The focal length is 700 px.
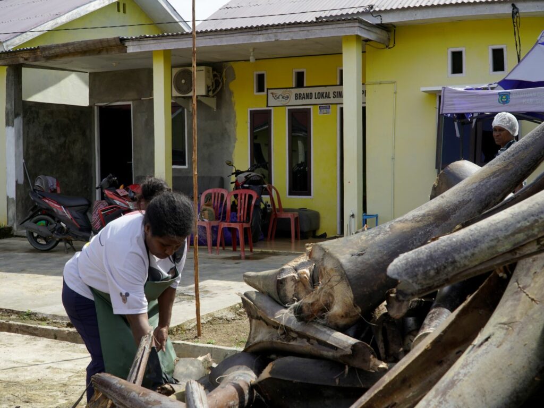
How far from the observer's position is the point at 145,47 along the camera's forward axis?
11.4 metres

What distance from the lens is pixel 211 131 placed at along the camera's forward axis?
13.5 metres

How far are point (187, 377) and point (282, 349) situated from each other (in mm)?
813

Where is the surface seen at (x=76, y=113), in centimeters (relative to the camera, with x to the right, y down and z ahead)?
(-419, -194, 1500)

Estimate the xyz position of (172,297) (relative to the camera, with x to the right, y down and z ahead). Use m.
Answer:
(-0.58, 0.54, 4.08)

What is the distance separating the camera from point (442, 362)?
262cm

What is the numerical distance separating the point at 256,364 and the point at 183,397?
0.52 metres

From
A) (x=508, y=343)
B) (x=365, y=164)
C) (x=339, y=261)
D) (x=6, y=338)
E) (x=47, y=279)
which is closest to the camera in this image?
(x=508, y=343)

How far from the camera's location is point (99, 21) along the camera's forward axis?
16.7m

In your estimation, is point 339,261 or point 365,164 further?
point 365,164

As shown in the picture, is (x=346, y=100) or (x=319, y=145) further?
(x=319, y=145)

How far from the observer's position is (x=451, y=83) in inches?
415

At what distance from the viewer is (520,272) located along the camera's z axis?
2.47m

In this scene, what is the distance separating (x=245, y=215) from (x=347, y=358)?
7432 mm

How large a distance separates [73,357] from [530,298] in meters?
4.60

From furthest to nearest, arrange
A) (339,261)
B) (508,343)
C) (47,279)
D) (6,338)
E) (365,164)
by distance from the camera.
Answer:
1. (365,164)
2. (47,279)
3. (6,338)
4. (339,261)
5. (508,343)

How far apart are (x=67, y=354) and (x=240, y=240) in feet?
15.0

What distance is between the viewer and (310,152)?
12.6 m

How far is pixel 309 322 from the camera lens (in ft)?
12.5

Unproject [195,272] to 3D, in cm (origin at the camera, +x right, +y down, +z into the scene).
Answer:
(-68, 61, 628)

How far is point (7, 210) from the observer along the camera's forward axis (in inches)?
535

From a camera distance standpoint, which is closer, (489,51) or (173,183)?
(489,51)

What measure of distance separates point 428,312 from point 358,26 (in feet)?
22.4
